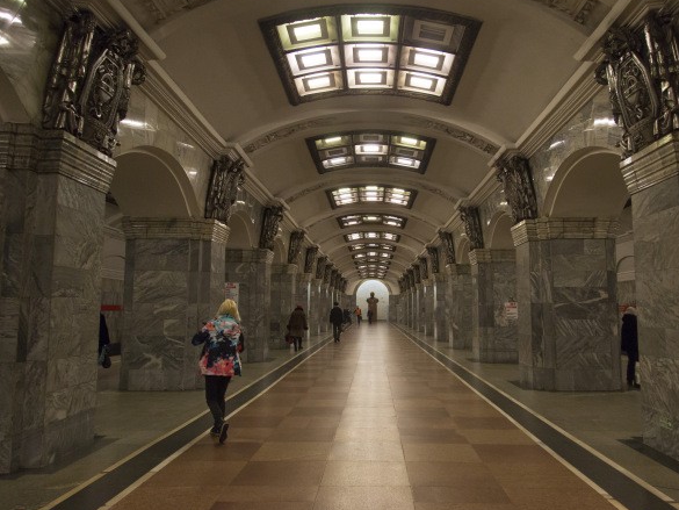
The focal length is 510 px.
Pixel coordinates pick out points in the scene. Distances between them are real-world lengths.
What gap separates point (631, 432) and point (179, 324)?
6848mm

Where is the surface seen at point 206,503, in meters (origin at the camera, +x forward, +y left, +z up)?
(3.67, 0.93, -1.75)

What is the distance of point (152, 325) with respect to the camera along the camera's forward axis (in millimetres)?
8799

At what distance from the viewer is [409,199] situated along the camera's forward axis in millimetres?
17920

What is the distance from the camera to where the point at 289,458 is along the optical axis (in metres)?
4.72

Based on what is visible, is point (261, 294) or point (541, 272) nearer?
point (541, 272)

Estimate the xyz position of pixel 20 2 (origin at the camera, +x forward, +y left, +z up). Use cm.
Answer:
(446, 271, 215)

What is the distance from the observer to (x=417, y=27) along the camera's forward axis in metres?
7.31

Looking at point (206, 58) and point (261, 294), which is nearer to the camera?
point (206, 58)

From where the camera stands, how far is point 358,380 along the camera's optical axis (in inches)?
380

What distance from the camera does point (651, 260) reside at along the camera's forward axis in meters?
4.93

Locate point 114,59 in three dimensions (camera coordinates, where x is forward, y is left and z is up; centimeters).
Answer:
(544, 235, 205)

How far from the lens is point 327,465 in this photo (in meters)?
4.50

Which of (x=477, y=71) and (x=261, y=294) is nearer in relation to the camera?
(x=477, y=71)

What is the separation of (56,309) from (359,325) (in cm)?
3338

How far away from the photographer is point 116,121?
554cm

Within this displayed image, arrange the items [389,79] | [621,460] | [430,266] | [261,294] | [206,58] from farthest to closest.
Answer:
1. [430,266]
2. [261,294]
3. [389,79]
4. [206,58]
5. [621,460]

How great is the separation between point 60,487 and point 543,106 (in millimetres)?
7788

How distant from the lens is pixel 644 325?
16.7 ft

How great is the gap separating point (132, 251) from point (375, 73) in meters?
5.19

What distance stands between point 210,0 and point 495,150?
20.0 ft

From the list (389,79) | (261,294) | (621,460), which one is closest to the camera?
(621,460)

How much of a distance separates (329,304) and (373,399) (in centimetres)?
2432
